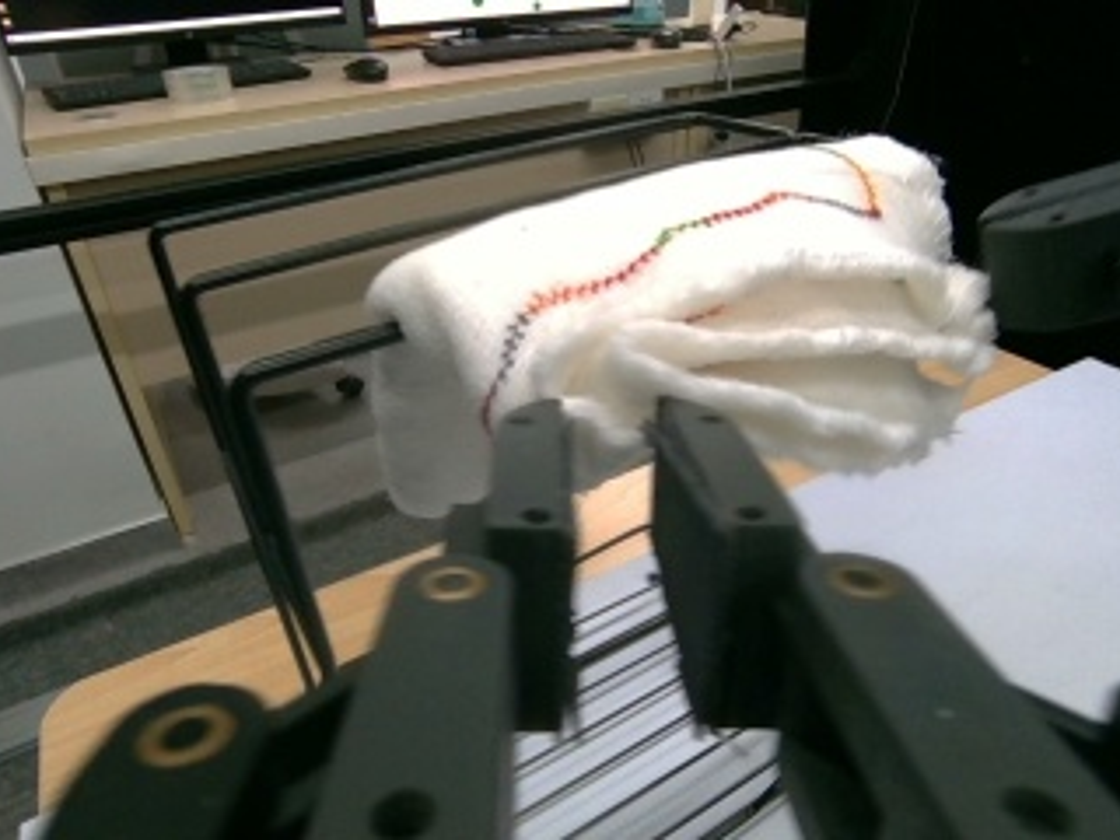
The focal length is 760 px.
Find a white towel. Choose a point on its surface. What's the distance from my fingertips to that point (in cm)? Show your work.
Where the fingertips would meet: pixel (594, 470), depth ≈ 11.4 cm
White towel: pixel (743, 285), depth ≈ 14.1 cm
Forward = object depth − fingertip depth = 14.1 − 11.4 = 2.7 cm
Right of the fingertips ≈ 3.0 cm
Down from the fingertips ≈ -3.3 cm
Distance = √(forward² + right² + down²) = √(2.7² + 3.0² + (-3.3)²) = 5.2 cm
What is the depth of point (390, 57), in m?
1.510
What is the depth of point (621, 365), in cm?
12.7
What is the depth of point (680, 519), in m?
0.090
